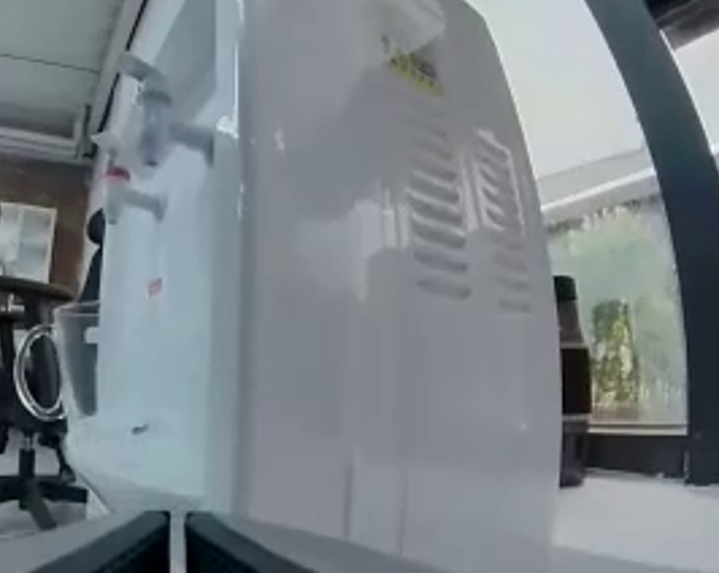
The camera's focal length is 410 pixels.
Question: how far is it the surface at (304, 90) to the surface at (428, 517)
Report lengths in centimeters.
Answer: Close to 20.6 cm.

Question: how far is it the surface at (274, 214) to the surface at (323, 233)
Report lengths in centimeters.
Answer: Close to 2.4 cm.

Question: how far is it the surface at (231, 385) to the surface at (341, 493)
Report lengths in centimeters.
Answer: Close to 6.4 cm.

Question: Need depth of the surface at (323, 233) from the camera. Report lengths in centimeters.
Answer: Roughly 17.1 cm.

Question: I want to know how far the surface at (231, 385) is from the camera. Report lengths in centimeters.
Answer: The camera is 13.8 cm from the surface at (231, 385).

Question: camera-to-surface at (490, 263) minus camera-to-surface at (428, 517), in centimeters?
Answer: Approximately 7.6 cm.

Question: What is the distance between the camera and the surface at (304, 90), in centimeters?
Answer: Around 18.1 cm.

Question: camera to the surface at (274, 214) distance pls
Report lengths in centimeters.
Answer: Somewhere near 15.5 cm.

